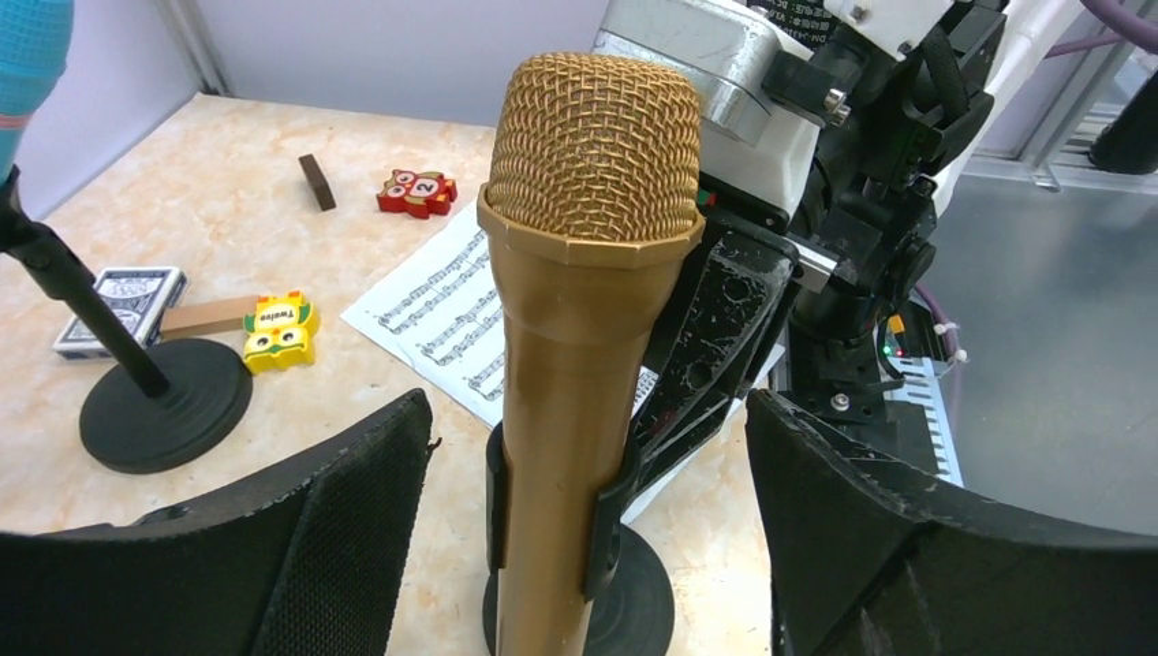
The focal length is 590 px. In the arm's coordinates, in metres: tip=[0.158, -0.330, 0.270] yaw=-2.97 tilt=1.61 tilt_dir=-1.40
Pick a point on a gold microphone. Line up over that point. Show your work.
Gold microphone: at (589, 215)
Where the gripper would land: (588, 404)
Error right in the image ≈ 0.001 m
Error up in the image ≈ 0.004 m
Image right, in the arm's axes = (cos(yaw), sin(yaw)) = (cos(-2.97), sin(-2.97)) = (-0.985, -0.171)
Image up, in the arm's axes = (-sin(yaw), cos(yaw)) = (0.171, -0.985)
Move = error right × image right + error up × image up = 0.001 × (-0.985, -0.171) + 0.004 × (0.171, -0.985) = (0.000, -0.004) m
New position = tip + move = (0.158, -0.330) + (0.000, -0.004) = (0.158, -0.334) m
Length of the move = √(0.000² + (-0.004)²) = 0.004 m
Lined up to begin with (within 0.02 m)? 0.004 < 0.02, so yes
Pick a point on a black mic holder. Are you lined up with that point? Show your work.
Black mic holder: at (167, 403)
Where the gripper would land: (588, 404)
Error right in the image ≈ -0.307 m
Error up in the image ≈ 0.158 m
Image right, in the arm's axes = (cos(yaw), sin(yaw)) = (cos(-2.97), sin(-2.97)) = (-0.985, -0.171)
Image up, in the arm's axes = (-sin(yaw), cos(yaw)) = (0.171, -0.985)
Move = error right × image right + error up × image up = -0.307 × (-0.985, -0.171) + 0.158 × (0.171, -0.985) = (0.329, -0.103) m
New position = tip + move = (0.158, -0.330) + (0.329, -0.103) = (0.487, -0.433) m
Length of the move = √(0.329² + (-0.103)²) = 0.345 m
Lined up (within 0.02 m)? 0.345 ≥ 0.02, so no
